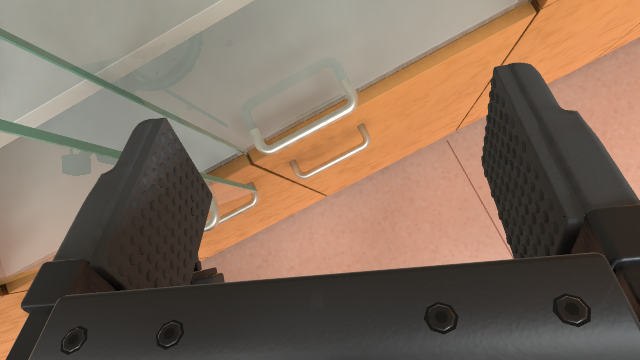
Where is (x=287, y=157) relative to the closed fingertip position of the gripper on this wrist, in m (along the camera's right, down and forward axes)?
(-0.050, -0.020, 0.455)

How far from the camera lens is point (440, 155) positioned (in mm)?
1234

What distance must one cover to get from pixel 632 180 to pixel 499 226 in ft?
1.24

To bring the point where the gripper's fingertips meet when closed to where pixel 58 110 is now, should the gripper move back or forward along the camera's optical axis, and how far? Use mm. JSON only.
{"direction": "forward", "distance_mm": 170}

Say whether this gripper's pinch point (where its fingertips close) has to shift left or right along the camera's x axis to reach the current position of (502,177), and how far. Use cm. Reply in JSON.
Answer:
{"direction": "right", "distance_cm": 4.7}

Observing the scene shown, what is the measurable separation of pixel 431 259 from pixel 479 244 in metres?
0.14

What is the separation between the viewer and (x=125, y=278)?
0.10m

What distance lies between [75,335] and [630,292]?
0.301 ft

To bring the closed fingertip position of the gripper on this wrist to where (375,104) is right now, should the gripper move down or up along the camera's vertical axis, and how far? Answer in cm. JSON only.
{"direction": "up", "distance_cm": 8.7}

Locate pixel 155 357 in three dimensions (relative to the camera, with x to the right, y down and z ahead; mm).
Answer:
(-26, 28, 65)

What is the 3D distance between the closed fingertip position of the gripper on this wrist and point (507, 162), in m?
0.05

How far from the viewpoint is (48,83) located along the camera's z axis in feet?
0.95

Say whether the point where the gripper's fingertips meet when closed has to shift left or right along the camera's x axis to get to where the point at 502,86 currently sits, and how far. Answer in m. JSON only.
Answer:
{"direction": "right", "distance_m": 0.043}

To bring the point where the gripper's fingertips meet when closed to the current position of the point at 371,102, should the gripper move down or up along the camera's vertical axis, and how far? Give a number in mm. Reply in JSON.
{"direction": "up", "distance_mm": 87}

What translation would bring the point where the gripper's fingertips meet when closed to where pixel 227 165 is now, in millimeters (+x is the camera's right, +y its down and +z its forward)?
(-126, -7, 411)

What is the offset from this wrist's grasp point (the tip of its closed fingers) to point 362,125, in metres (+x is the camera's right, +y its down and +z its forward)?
(0.059, -0.067, 0.468)

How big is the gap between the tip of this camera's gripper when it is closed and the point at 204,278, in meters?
0.35

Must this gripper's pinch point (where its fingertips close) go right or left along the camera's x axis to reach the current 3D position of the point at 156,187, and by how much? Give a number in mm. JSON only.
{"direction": "left", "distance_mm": 49}

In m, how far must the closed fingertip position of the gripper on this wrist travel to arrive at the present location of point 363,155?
0.72

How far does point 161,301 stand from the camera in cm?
7.2
